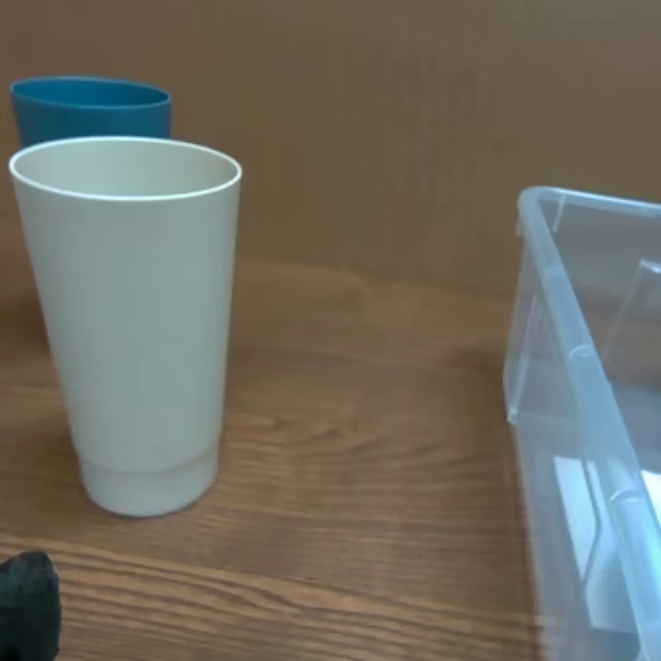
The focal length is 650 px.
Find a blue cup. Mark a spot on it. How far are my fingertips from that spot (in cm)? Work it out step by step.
Where the fingertips would meet: pixel (372, 585), depth ≈ 9.5 cm
Blue cup: pixel (70, 107), depth ≈ 34.3 cm
Ahead = object depth - fingertip depth = 34.3 - 9.5 = 24.8 cm
Right of the fingertips ≈ -16.5 cm
Down from the fingertips ≈ -16.8 cm
Distance = sqrt(ahead^2 + right^2 + down^2) = sqrt(24.8^2 + (-16.5)^2 + (-16.8)^2) = 34.2 cm
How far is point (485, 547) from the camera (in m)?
0.332
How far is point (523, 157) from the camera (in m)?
0.551
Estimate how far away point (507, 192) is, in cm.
56.9
